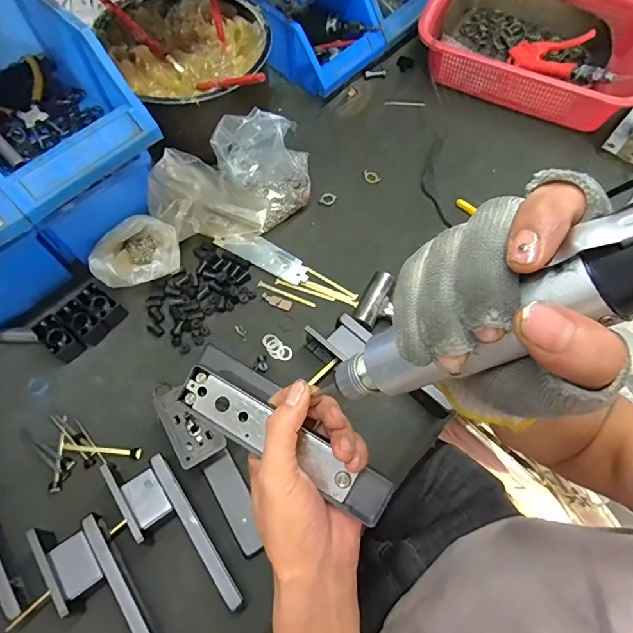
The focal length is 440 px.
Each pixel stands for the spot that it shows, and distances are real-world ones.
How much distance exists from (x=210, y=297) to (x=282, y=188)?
179mm

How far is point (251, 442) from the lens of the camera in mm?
322

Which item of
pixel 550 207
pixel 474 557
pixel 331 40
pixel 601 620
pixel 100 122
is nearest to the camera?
pixel 550 207

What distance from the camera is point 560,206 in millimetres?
156

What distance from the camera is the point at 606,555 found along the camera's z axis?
0.331 metres

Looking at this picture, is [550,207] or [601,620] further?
[601,620]

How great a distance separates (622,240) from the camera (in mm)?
145

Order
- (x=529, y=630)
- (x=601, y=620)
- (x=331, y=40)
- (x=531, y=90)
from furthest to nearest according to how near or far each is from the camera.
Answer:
(x=331, y=40), (x=531, y=90), (x=529, y=630), (x=601, y=620)

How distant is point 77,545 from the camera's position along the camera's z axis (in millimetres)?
441

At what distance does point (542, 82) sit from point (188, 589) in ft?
2.592

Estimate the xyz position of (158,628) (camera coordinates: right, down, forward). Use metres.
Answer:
(-0.150, 0.297, 0.434)

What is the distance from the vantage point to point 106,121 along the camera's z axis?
0.431m

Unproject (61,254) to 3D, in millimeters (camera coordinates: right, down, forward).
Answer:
(-323, -79, 568)

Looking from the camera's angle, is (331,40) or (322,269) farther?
(331,40)

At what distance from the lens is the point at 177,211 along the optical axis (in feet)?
1.923

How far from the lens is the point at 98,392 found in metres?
0.531

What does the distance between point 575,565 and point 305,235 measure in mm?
467

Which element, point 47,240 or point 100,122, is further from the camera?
point 47,240

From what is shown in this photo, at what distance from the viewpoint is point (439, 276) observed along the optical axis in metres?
0.185

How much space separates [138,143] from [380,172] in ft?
1.145

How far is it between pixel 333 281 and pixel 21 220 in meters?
0.346

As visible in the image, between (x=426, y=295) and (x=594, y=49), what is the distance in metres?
0.828

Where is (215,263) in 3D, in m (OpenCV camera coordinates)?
(-0.134, -0.072, 0.588)
